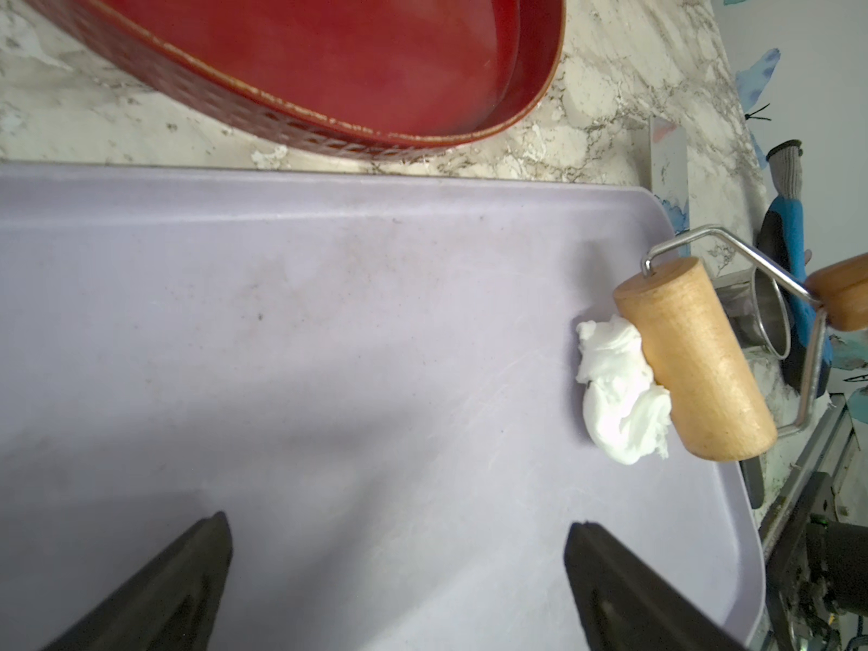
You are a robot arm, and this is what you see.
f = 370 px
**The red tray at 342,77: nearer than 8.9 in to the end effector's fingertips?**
yes

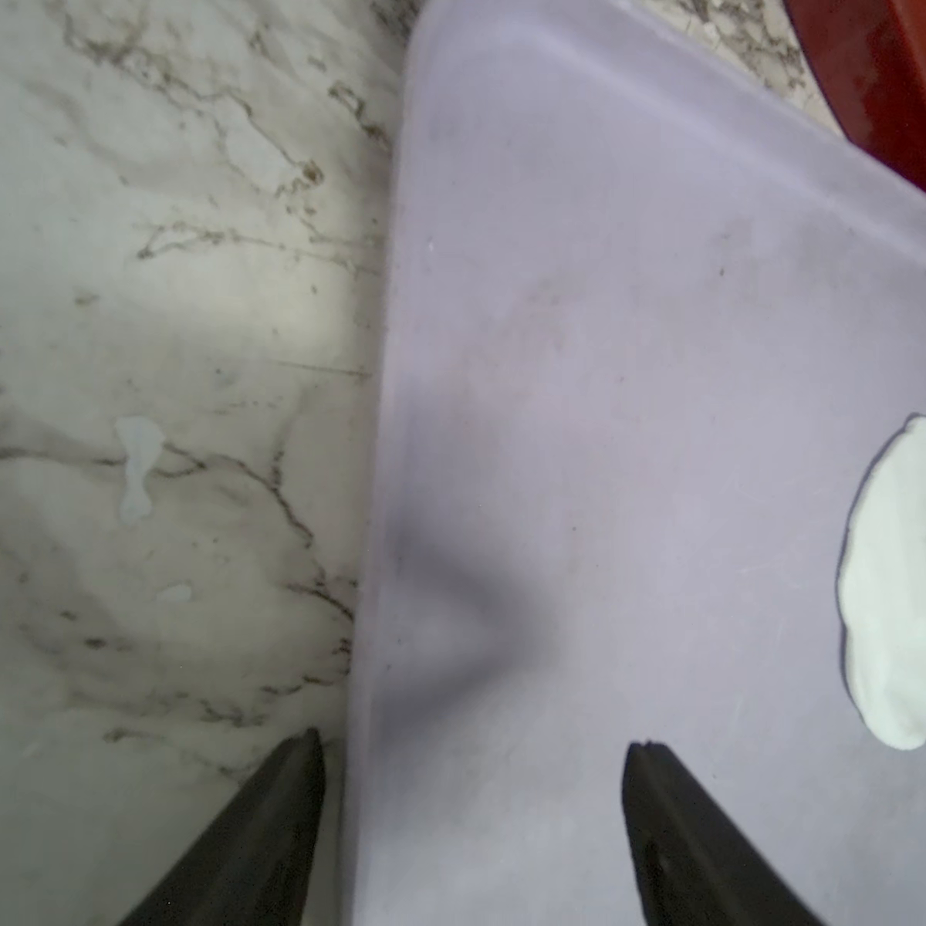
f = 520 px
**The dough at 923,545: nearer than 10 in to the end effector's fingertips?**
yes

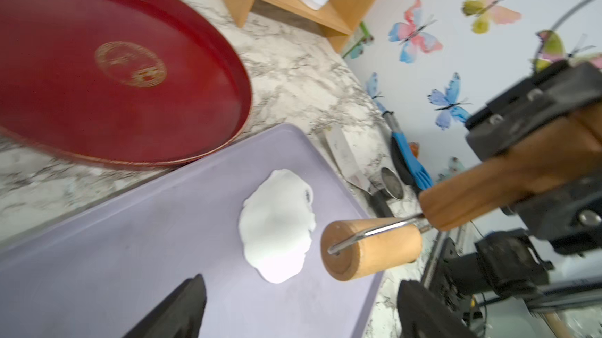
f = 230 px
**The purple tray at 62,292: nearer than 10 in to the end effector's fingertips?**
yes

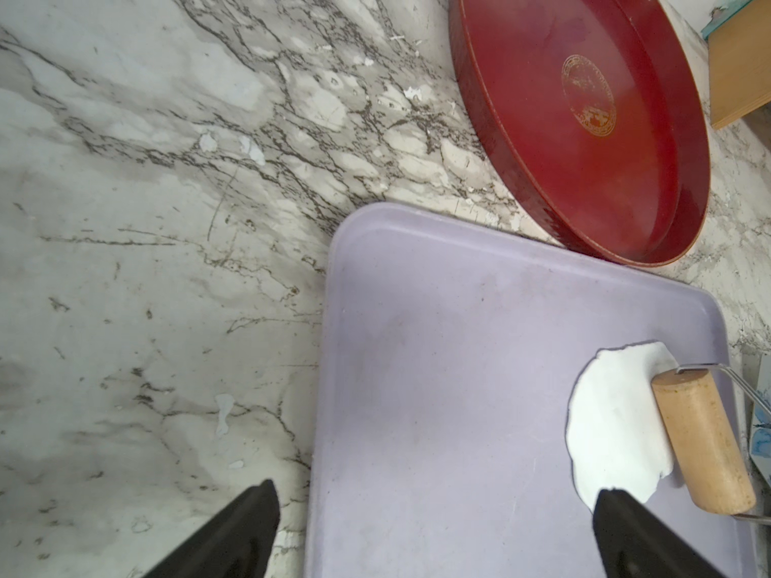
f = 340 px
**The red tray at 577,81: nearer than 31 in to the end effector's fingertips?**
yes

